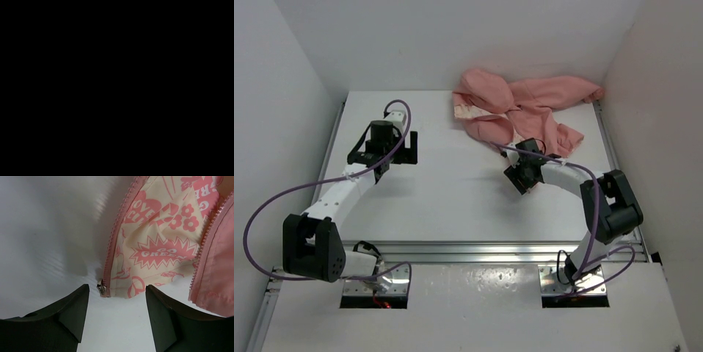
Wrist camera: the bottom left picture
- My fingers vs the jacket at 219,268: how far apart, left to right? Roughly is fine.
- 11 centimetres to the right
